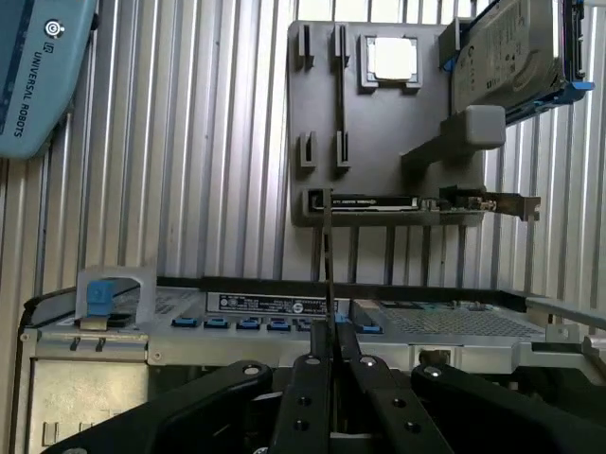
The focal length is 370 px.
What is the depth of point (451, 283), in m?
0.409
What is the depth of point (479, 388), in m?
0.093
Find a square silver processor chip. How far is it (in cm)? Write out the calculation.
Location: (392, 56)
Edges: (367, 59), (417, 59)
Size in the image = 417 - 367 = 50 px
Physical size ~ 5.2 cm
Distance = focal length * physical size / size in the image = 370 * 5.2 / 50 = 38.5 cm
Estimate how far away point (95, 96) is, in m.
0.376
